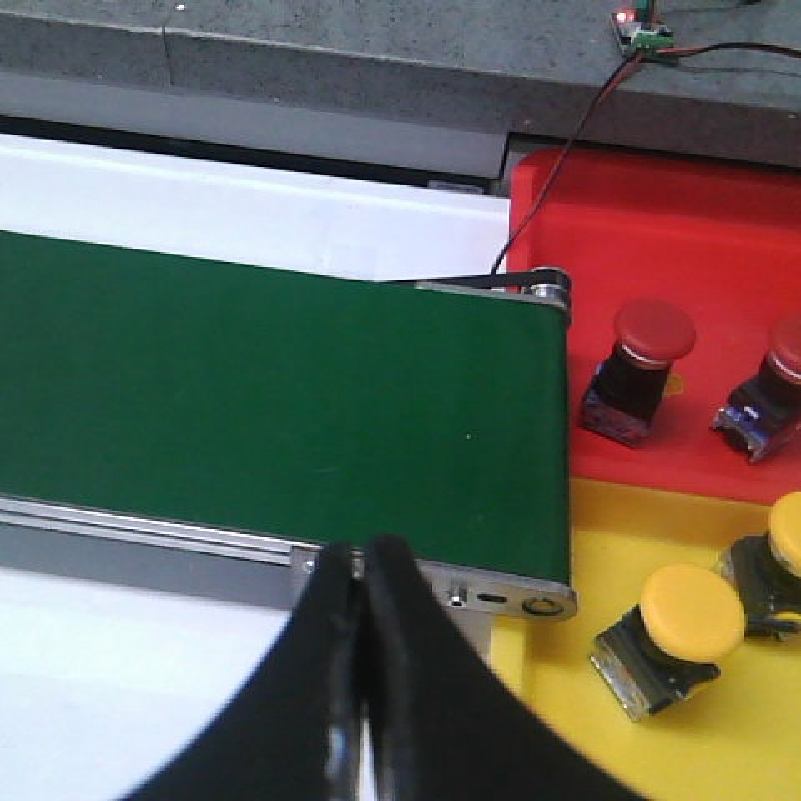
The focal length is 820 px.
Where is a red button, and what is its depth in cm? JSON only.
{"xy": [654, 329], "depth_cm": 38.6}
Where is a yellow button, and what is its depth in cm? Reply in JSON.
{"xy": [691, 609], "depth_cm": 30.2}
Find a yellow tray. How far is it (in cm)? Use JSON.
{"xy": [796, 721], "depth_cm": 35.0}
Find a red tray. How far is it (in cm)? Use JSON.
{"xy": [745, 246], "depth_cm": 53.8}
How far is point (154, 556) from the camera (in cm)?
39.2
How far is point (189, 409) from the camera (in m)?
0.362
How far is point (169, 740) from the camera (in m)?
0.344
